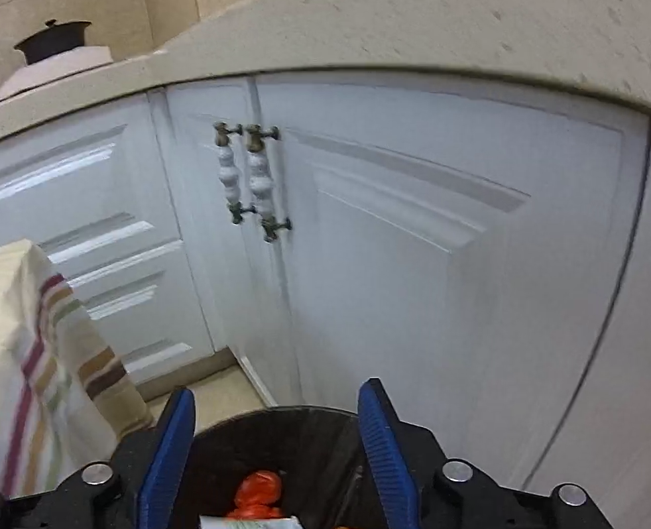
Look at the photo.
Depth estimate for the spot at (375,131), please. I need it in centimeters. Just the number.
24.6

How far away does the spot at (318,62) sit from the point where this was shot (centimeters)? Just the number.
22.1

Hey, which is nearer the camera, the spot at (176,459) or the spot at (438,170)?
spot at (176,459)

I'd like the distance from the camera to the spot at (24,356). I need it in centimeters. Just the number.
23.7

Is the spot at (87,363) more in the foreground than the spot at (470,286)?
No.

